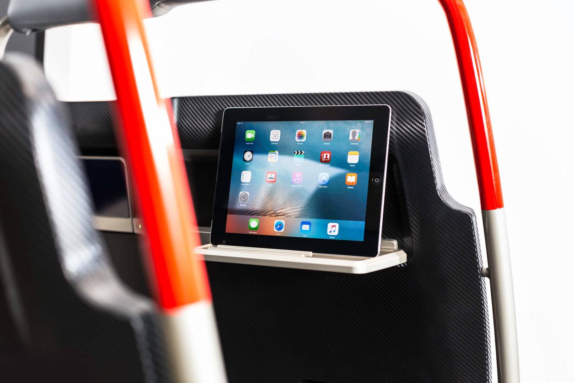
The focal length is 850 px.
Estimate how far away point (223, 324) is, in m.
1.280
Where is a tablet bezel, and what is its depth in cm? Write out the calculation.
Position in the image: (306, 115)
Edge pixels: (215, 189), (386, 168)
Apparent size = √((386 − 215)² + (189 − 168)²) = 172 px
Actual size ≈ 23.0 cm
Depth = focal length × actual size ÷ apparent size = 850 × 23.0 ÷ 172 = 113.7 cm
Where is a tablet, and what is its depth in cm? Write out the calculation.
Position in the image: (302, 179)
Edge pixels: (216, 191), (384, 167)
Apparent size = √((384 − 216)² + (191 − 167)²) = 170 px
Actual size ≈ 23.0 cm
Depth = focal length × actual size ÷ apparent size = 850 × 23.0 ÷ 170 = 115.0 cm
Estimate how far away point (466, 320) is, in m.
1.133
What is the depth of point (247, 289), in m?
1.257
